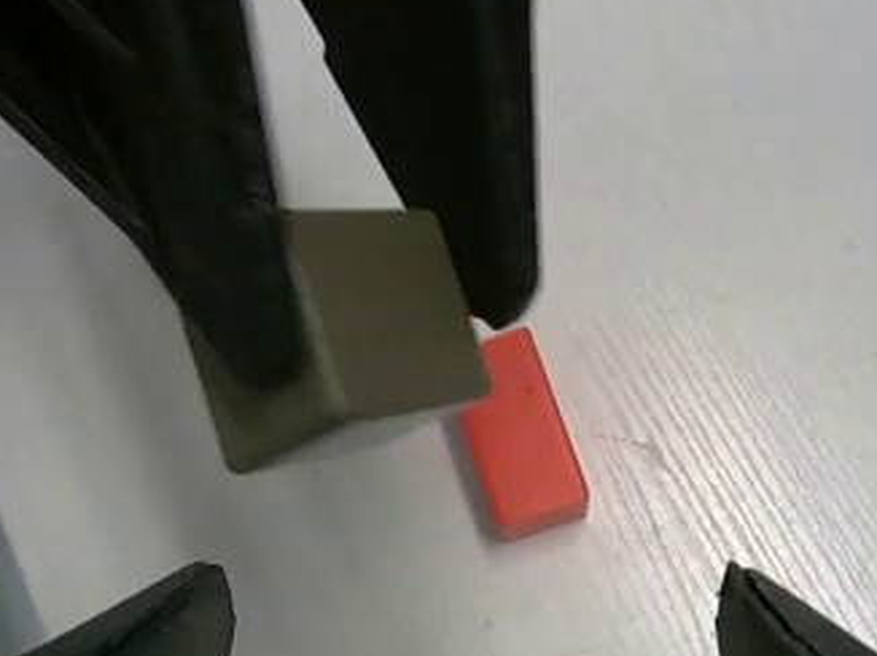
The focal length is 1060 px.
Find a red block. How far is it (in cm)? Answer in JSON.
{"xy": [520, 439], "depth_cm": 32.6}
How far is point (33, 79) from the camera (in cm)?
14.4
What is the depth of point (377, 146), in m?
0.171
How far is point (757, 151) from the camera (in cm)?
37.6
